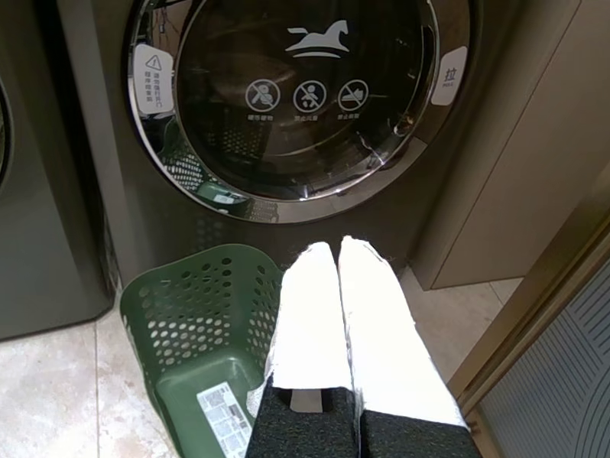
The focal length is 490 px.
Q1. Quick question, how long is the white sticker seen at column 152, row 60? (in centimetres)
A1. approx. 9.1 cm

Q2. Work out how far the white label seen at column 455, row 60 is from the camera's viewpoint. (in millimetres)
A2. approx. 757 mm

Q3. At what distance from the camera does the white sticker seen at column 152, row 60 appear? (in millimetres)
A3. approx. 651 mm

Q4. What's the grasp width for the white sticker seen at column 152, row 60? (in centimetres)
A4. approx. 5.1 cm

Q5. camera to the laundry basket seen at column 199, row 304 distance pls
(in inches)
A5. approx. 37.0 in

